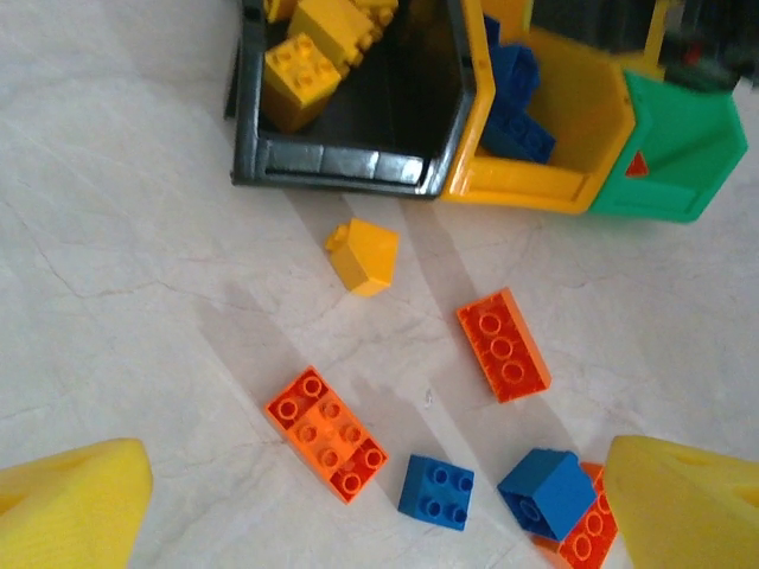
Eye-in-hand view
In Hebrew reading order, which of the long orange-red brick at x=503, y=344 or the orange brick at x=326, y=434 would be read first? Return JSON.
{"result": "the long orange-red brick"}
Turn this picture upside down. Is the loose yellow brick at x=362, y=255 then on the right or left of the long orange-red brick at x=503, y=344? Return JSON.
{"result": "right"}
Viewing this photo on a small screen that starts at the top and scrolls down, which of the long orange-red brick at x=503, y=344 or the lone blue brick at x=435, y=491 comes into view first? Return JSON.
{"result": "the long orange-red brick"}
